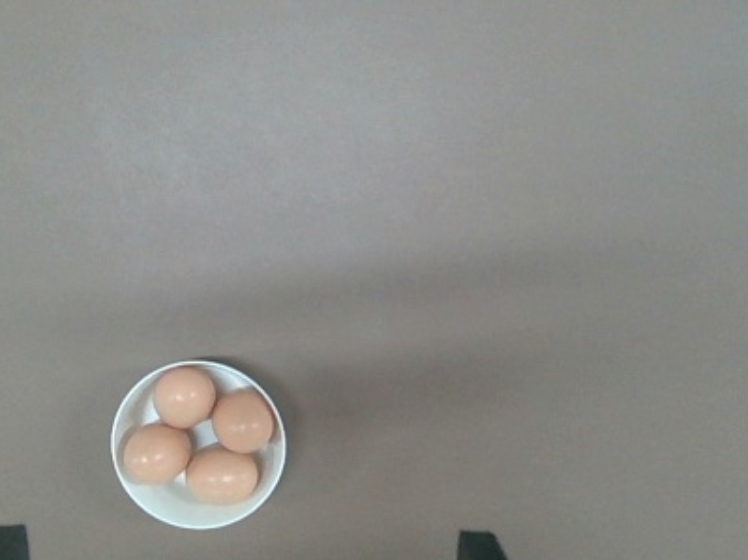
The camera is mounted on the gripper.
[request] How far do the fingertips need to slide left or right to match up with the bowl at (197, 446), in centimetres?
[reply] left: 5.8 centimetres
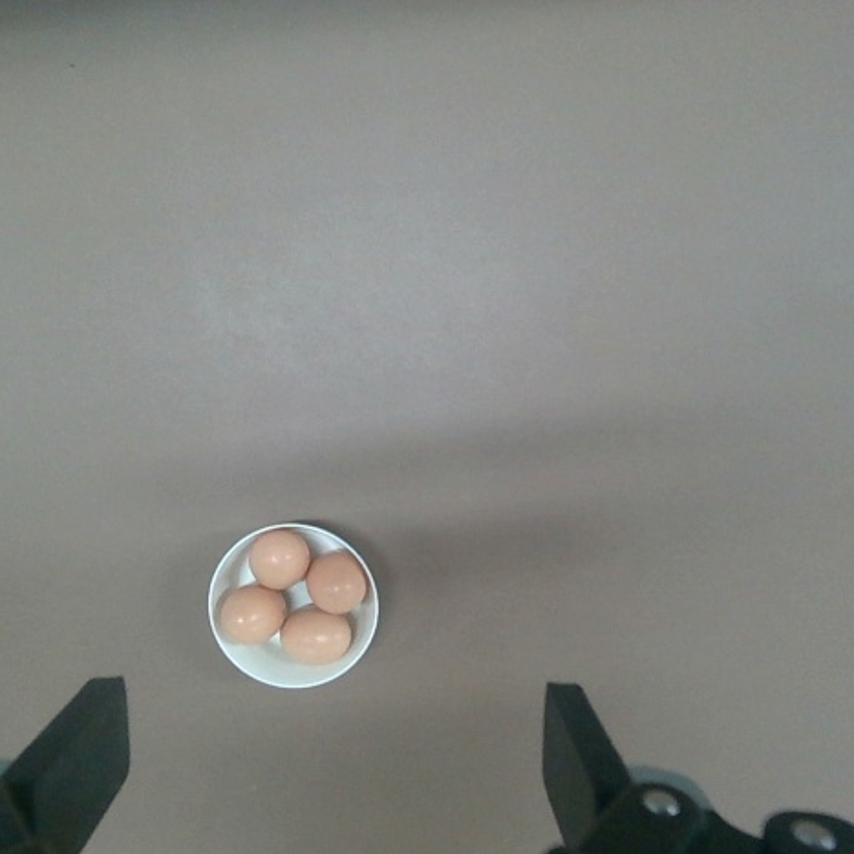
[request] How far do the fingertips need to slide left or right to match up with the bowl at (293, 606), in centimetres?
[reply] left: 5.7 centimetres
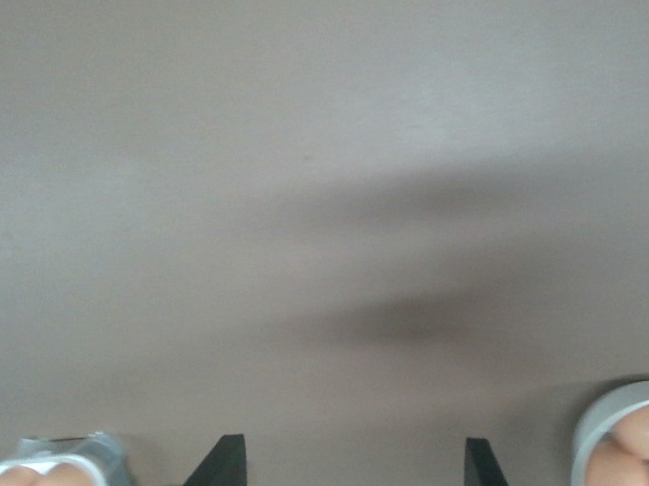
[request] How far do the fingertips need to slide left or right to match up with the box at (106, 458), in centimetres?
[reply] left: 22.2 centimetres
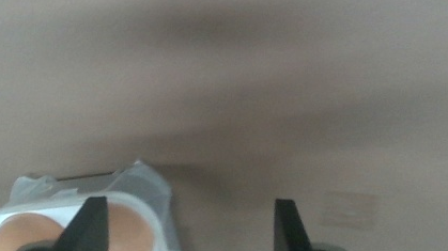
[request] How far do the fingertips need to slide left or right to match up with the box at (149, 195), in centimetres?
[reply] left: 2.6 centimetres
